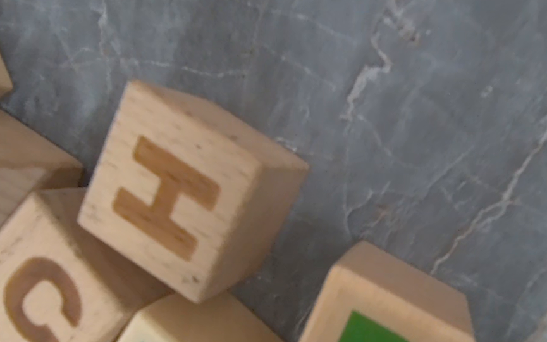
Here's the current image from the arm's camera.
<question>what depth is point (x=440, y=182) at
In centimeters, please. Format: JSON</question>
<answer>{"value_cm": 9.5}</answer>
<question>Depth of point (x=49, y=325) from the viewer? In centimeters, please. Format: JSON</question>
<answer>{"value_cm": 10.0}</answer>
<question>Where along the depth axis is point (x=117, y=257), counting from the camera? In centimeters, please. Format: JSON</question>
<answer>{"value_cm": 10.1}</answer>
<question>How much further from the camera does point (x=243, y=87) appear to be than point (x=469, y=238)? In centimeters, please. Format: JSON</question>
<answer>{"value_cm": 2.1}</answer>
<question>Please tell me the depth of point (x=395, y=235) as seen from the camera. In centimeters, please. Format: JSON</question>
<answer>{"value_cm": 9.9}</answer>
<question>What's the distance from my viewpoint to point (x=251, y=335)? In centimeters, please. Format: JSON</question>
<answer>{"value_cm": 10.4}</answer>
